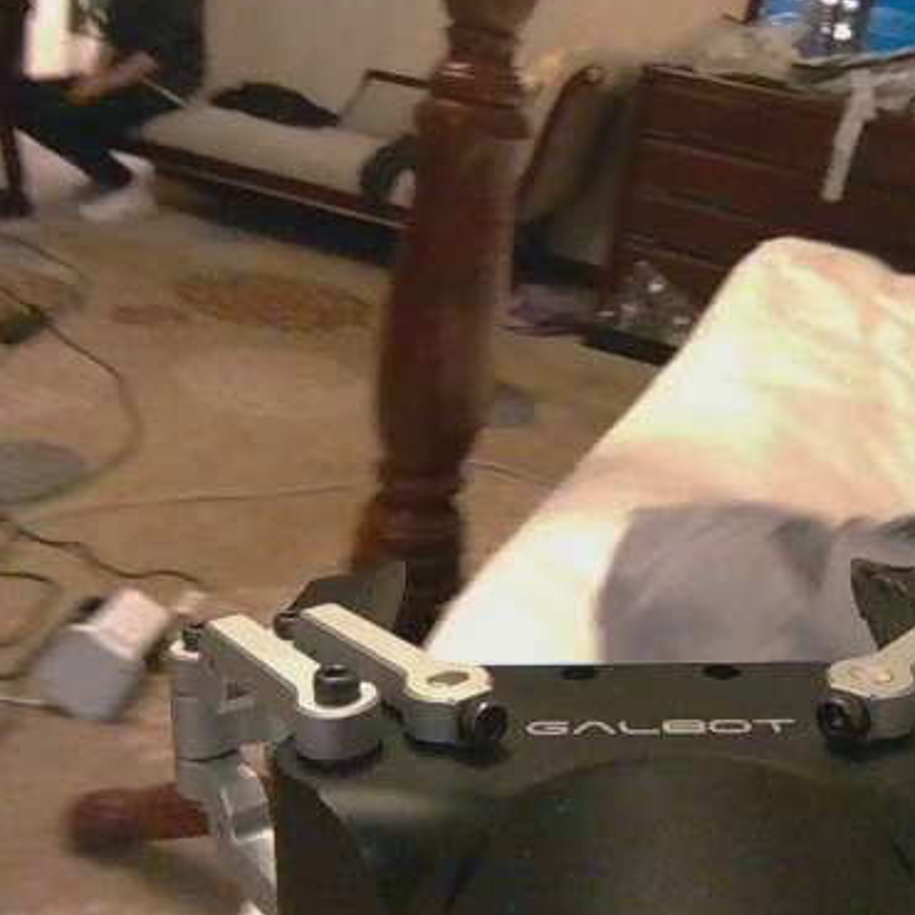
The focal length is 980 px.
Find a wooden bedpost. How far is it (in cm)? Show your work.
Position in the image: (458, 174)
Endpoints: (417, 184), (513, 198)
Size in pixels = sqrt((513 - 417)**2 + (198 - 184)**2) = 97 px
True size ~ 7.3 cm
Depth = focal length * true size / size in pixels = 980 * 7.3 / 97 = 73.8 cm
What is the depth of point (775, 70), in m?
3.182
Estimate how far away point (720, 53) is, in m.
3.204
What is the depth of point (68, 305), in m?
2.561
